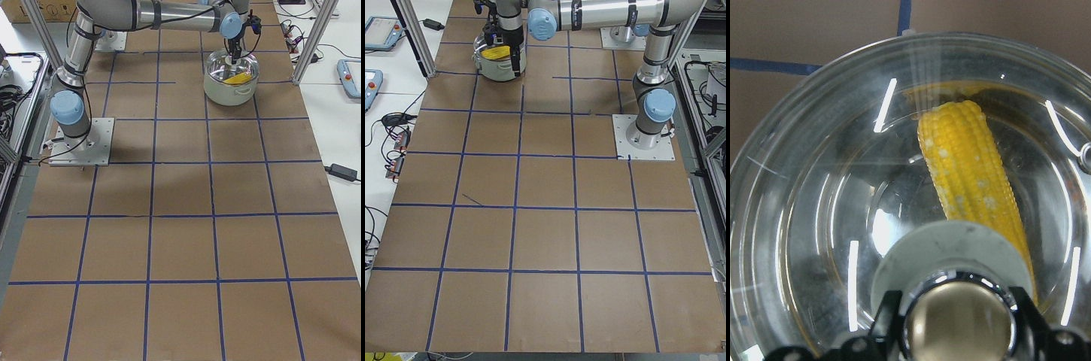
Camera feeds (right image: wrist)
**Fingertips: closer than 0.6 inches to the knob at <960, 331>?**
no

